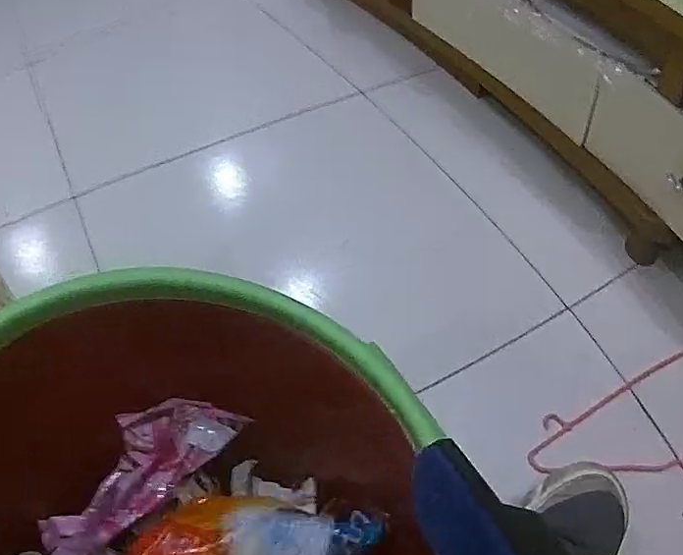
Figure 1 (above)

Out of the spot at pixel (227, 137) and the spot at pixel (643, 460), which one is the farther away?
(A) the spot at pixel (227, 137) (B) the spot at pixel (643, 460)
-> A
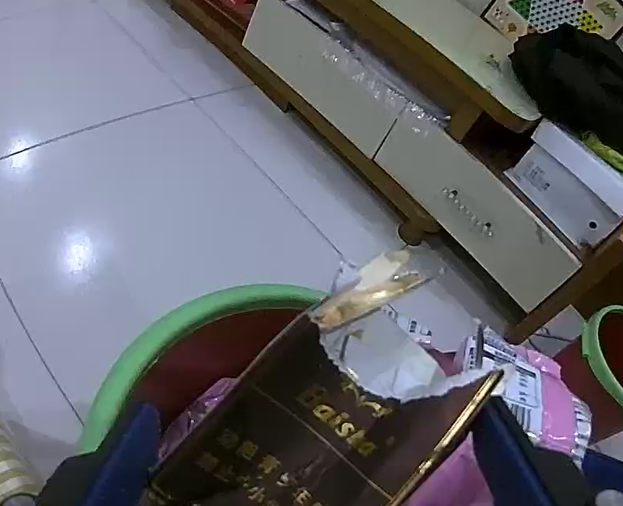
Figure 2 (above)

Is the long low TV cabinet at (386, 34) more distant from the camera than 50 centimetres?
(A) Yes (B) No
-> A
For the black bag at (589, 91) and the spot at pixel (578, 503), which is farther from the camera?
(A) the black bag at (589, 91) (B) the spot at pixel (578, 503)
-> A
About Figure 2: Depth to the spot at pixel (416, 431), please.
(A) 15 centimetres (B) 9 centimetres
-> B
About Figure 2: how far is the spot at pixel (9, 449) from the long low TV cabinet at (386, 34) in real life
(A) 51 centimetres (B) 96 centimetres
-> B
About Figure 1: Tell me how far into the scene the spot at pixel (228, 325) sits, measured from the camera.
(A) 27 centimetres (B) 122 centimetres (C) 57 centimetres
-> A
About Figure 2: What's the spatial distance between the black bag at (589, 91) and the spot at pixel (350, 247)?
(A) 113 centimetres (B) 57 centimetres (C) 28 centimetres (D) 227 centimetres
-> B
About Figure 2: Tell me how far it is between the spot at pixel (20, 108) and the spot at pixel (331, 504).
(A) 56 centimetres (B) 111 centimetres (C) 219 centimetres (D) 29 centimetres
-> B
